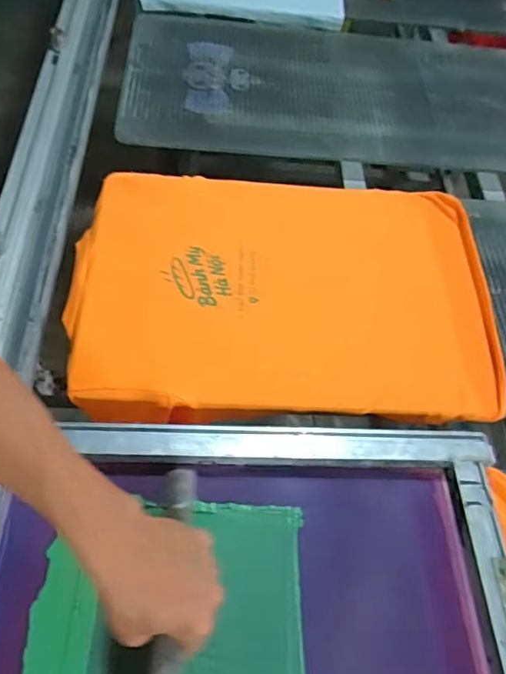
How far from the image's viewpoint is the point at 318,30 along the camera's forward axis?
1.16 metres

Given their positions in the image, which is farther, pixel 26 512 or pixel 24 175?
pixel 24 175

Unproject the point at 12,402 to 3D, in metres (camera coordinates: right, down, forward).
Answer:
(-0.168, 0.046, 0.369)

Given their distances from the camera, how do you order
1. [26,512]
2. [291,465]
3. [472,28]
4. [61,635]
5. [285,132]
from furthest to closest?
1. [472,28]
2. [285,132]
3. [291,465]
4. [26,512]
5. [61,635]

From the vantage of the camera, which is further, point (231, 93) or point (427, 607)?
point (231, 93)

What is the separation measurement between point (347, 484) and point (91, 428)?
0.30 meters

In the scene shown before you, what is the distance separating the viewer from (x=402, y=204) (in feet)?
2.77

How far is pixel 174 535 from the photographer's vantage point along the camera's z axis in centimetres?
41.2

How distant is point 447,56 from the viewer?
1091mm

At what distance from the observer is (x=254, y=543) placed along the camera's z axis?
1.888ft

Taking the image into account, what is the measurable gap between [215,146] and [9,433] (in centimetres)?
68.3

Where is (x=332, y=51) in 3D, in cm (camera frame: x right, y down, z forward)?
(15.7, -56.6, 107.2)

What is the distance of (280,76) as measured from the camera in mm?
1019

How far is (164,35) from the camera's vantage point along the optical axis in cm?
107.7

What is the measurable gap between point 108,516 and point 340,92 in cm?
89.4

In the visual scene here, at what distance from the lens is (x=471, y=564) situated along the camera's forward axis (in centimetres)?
57.1

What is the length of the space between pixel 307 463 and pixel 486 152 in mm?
664

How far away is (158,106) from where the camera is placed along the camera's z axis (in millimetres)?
970

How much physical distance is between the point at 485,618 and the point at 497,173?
0.71 m

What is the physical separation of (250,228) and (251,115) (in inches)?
11.36

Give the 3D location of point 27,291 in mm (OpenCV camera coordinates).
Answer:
(-300, -60, 706)

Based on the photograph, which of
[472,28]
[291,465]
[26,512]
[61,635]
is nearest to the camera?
[61,635]
